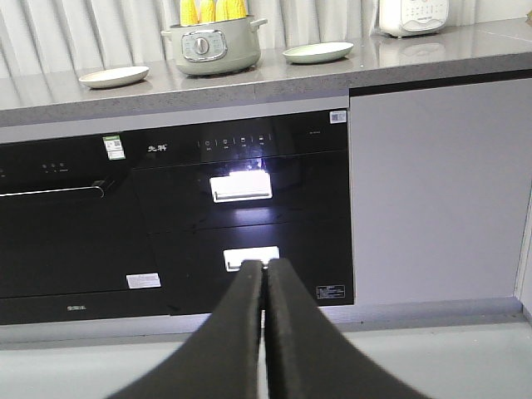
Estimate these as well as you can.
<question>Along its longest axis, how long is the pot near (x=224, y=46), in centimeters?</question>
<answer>about 23.3 centimeters</answer>
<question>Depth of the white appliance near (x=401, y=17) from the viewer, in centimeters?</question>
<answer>about 129.3 centimeters</answer>
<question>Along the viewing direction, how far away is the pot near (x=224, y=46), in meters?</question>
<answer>about 1.061 meters</answer>
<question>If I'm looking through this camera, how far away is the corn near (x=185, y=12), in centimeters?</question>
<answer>about 116.1 centimeters</answer>
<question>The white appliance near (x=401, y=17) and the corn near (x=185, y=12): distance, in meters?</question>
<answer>about 0.665 meters</answer>
